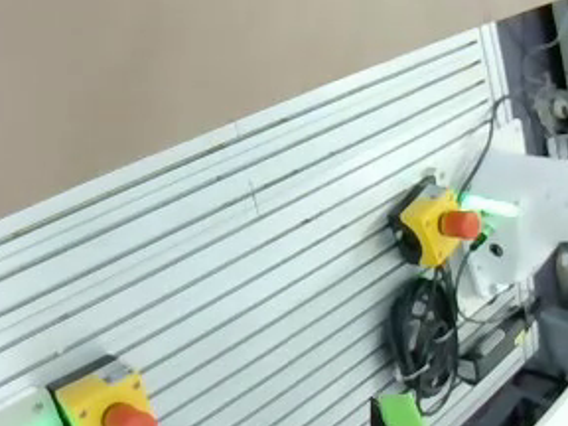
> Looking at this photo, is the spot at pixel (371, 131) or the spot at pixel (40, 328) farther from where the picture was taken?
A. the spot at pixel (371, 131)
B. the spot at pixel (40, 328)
A
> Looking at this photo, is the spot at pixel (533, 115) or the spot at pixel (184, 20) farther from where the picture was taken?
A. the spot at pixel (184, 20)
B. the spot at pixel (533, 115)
B
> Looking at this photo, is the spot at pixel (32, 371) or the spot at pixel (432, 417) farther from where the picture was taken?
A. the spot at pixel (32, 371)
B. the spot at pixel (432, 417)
B
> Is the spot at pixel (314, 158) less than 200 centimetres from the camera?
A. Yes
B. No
A
